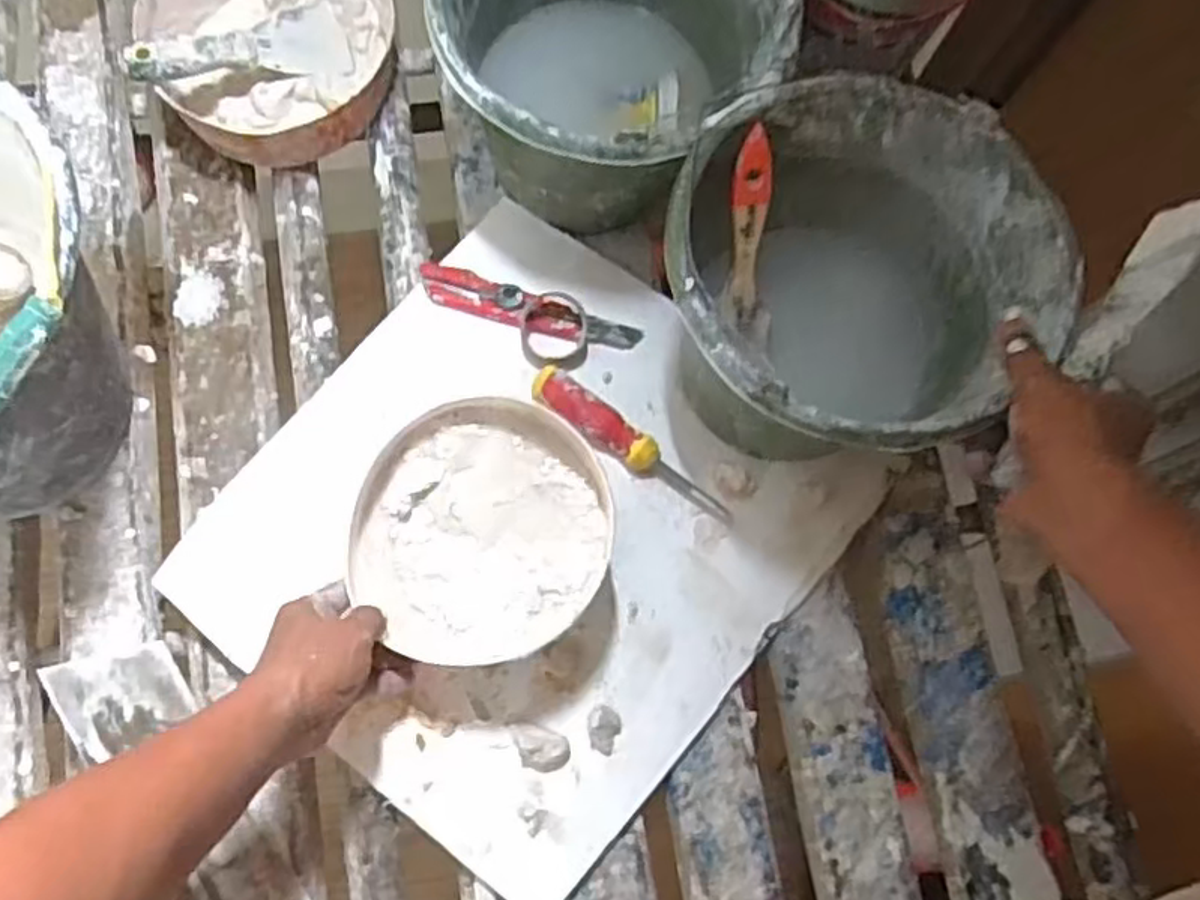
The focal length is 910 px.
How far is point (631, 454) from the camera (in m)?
0.695
